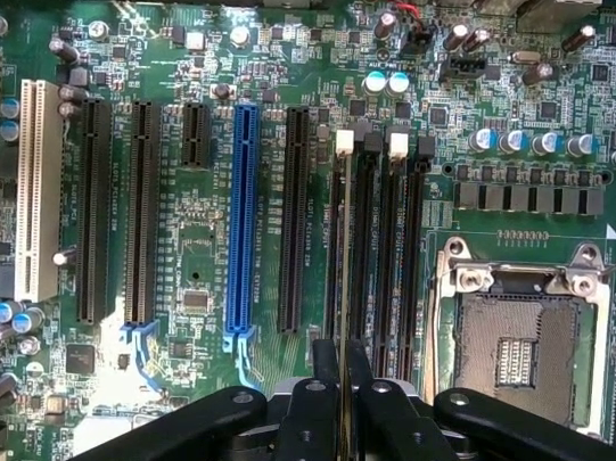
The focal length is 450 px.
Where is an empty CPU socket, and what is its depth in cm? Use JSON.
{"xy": [522, 350], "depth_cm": 18.5}
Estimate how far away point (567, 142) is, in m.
0.184
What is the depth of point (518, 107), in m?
0.184
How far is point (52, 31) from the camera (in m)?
0.183
